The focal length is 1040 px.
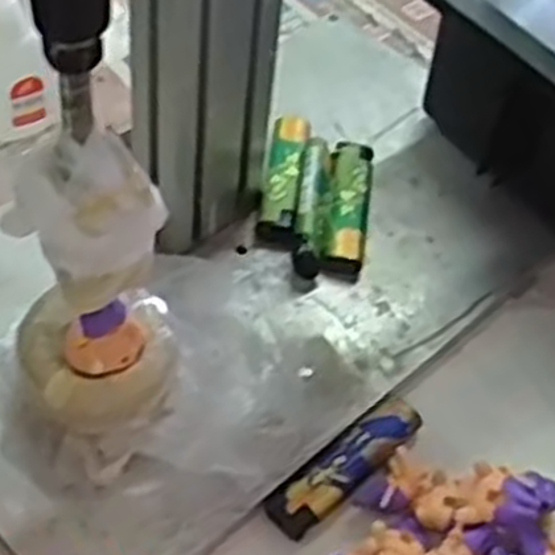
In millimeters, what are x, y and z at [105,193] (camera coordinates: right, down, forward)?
(-54, -26, 319)

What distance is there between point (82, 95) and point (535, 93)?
0.250 metres

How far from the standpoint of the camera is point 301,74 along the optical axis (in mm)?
572

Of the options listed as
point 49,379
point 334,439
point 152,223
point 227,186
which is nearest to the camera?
point 152,223

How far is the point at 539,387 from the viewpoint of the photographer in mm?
485

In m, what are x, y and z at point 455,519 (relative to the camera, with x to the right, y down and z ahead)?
(0.070, 0.096, 0.421)

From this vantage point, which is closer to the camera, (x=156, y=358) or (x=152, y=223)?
(x=152, y=223)

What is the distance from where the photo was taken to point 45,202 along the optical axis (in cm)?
31.2

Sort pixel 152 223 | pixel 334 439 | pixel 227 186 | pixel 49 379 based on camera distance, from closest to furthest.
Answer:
pixel 152 223
pixel 49 379
pixel 334 439
pixel 227 186

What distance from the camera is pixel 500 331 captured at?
1.644 feet

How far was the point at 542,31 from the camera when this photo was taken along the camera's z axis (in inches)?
18.78

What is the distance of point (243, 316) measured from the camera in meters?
0.477

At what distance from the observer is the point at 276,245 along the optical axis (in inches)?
20.10

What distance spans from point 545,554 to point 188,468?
0.469 feet

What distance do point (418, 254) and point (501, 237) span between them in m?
0.047

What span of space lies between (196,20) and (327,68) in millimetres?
192

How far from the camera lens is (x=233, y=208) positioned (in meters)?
0.519

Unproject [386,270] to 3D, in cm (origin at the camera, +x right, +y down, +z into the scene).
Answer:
(5.2, -0.4, 50.9)

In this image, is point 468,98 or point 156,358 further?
point 468,98

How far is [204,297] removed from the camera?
478 mm

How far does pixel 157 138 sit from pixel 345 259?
0.111m

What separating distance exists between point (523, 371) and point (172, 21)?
0.227 m

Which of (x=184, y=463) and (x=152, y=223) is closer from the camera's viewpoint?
(x=152, y=223)
